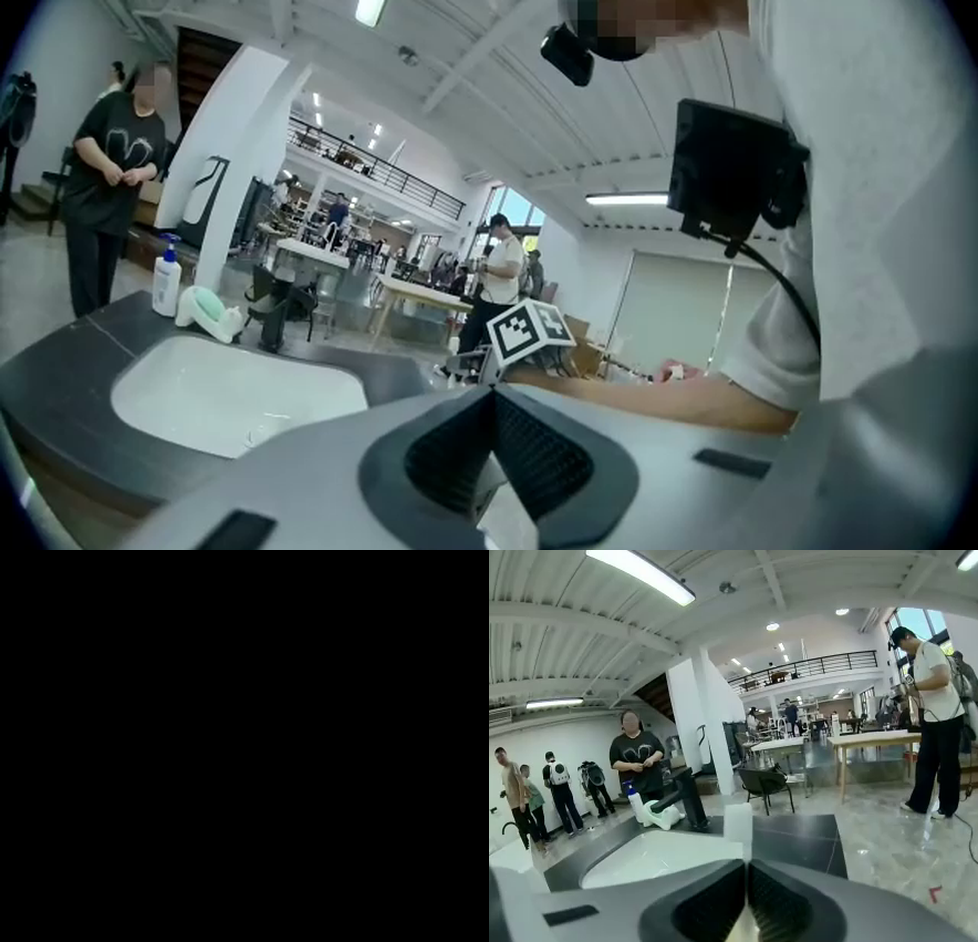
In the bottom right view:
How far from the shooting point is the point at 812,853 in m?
0.247

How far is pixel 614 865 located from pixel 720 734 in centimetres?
254.2

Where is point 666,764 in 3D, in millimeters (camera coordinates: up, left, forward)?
(-358, 1427, 3431)

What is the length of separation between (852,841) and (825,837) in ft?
3.890

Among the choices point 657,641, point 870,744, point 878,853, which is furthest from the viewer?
point 657,641

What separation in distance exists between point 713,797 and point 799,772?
4.911 feet

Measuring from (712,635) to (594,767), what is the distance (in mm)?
2899

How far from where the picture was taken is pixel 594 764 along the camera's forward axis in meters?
2.471

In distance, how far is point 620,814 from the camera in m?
3.022

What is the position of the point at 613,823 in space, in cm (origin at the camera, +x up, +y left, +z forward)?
(-135.8, 228.8, 254.5)

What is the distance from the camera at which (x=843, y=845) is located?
39.38 inches

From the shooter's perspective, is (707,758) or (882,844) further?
(707,758)

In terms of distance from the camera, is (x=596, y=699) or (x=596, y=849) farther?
(x=596, y=699)

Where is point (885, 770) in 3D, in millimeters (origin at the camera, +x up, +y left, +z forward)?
(-262, -2143, 1815)

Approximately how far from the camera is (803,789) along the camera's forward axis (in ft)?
7.231

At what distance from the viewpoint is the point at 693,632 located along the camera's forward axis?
101.14 inches

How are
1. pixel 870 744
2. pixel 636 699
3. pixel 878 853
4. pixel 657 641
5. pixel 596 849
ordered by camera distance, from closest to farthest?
1. pixel 596 849
2. pixel 878 853
3. pixel 870 744
4. pixel 657 641
5. pixel 636 699

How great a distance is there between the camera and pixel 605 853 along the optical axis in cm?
38.1

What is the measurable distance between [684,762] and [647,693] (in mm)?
2128

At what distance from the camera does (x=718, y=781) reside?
288.1 centimetres

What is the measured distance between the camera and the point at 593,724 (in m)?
3.782

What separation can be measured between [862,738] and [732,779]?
6.841 feet

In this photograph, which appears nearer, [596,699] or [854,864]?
[854,864]
